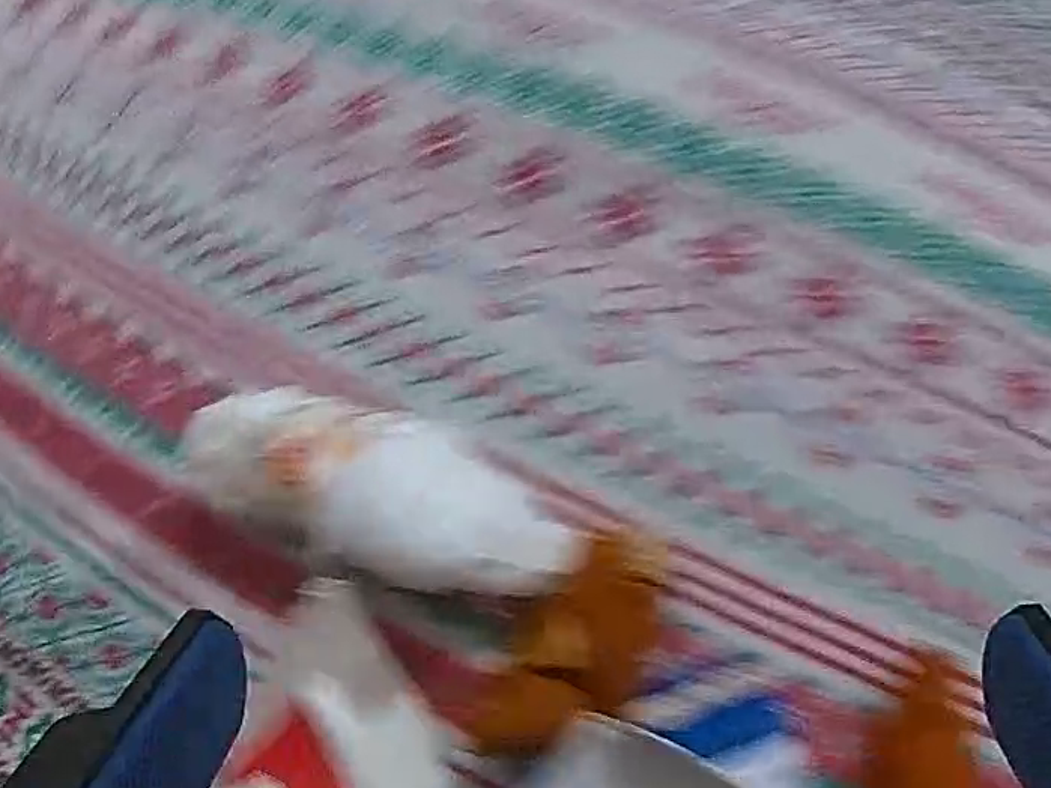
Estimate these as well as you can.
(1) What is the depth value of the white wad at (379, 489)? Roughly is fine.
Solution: roughly 7 in
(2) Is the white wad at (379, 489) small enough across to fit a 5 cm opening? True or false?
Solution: true
